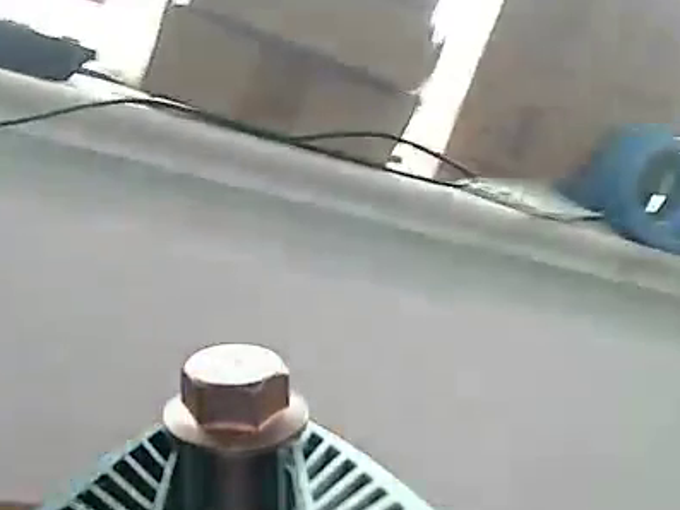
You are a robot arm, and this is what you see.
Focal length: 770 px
the copper bolt near 233,397 observed depth (m):
0.118
point 566,363 camera distance (m):
0.652
point 351,303 depth (m):
0.569
distance camera to point 365,473 (m):
0.110
range to point 322,213 (m):
0.547
